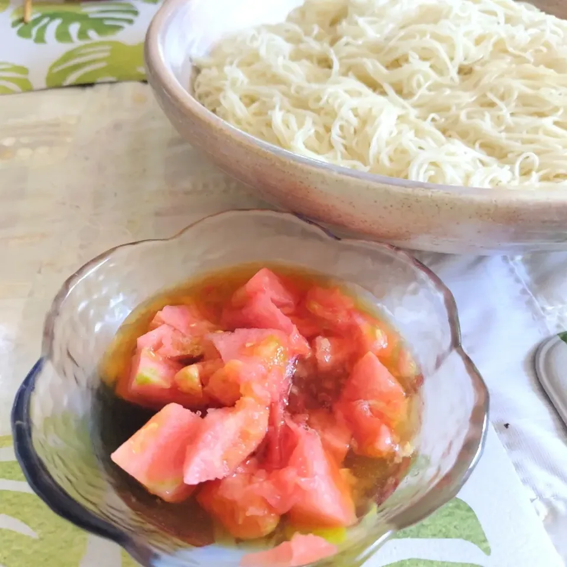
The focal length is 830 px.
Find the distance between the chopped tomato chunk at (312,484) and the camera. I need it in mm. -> 202 mm.
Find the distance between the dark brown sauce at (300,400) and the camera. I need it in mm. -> 231 mm.
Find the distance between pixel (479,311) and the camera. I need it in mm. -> 280 mm.
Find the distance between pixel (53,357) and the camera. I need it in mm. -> 223 mm.
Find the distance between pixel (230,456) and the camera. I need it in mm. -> 207 mm.
